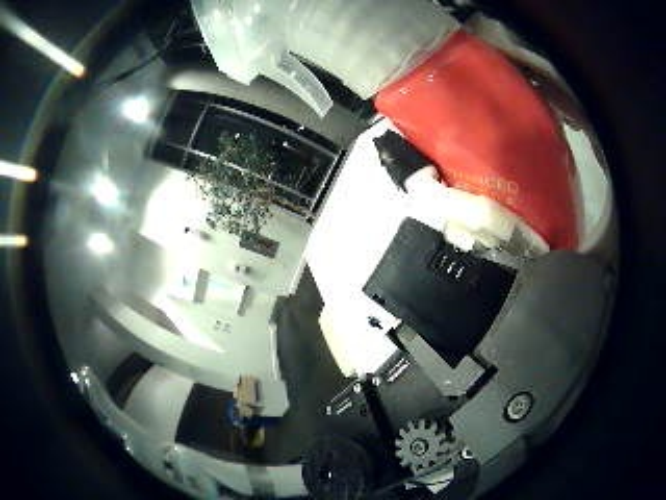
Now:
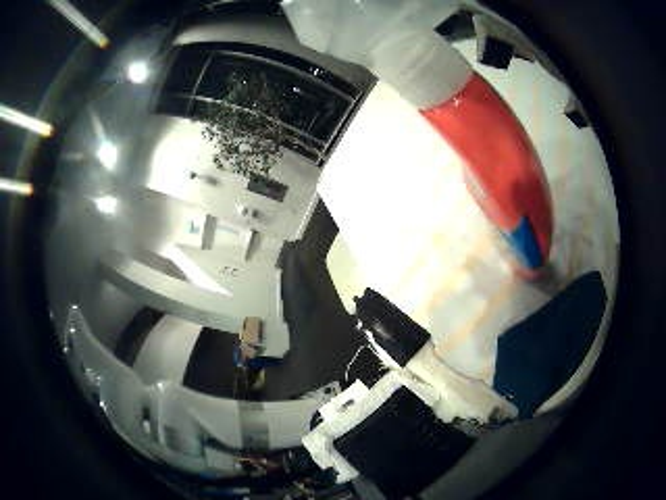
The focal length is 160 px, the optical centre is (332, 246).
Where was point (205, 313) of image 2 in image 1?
[197, 367]
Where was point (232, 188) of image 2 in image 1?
[224, 244]
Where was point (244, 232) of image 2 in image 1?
[236, 287]
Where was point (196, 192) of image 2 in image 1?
[189, 246]
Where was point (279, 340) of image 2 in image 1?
[278, 399]
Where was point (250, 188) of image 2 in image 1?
[242, 245]
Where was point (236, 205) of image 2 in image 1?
[228, 261]
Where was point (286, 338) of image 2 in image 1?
[284, 397]
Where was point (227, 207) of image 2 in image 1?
[220, 262]
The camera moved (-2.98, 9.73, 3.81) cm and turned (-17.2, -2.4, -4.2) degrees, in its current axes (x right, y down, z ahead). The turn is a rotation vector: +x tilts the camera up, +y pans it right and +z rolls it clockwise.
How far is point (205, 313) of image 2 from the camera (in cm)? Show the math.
Same point in image 1: (197, 367)
Lens distortion: too large to triangulate
Depth ≈ 201.1 cm
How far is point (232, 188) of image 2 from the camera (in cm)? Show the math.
Same point in image 1: (224, 244)
Lens distortion: too large to triangulate
Depth ≈ 253.5 cm
